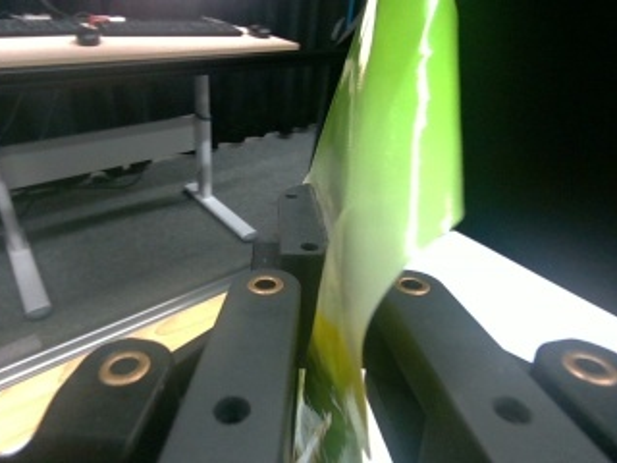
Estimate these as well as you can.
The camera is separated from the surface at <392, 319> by 7 centimetres.
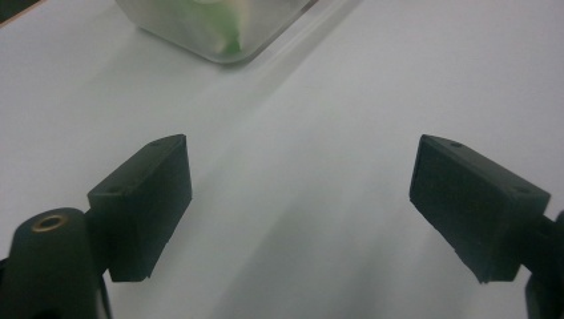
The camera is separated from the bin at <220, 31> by 17 centimetres.
